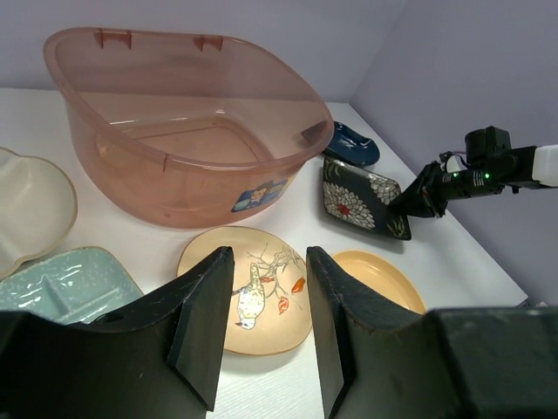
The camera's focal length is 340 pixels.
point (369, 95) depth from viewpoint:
100.3 cm.
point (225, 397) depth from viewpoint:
38.4 cm.
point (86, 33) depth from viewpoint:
48.3 cm.
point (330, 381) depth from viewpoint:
8.4 cm.
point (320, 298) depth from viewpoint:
10.1 cm.
